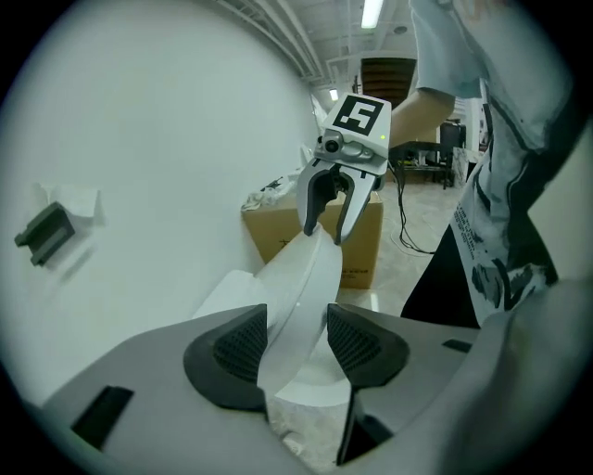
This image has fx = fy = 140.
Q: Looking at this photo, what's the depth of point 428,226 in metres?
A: Approximately 1.251 meters.
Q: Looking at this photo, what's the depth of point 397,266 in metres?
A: Approximately 0.994 meters.
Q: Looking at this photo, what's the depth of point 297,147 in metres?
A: Approximately 1.800 meters.
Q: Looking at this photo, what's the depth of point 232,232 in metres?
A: Approximately 0.790 meters.
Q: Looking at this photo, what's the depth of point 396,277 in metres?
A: Approximately 0.921 meters.
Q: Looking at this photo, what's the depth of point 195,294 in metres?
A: Approximately 0.547 meters.
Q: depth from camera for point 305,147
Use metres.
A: Approximately 1.898 meters.
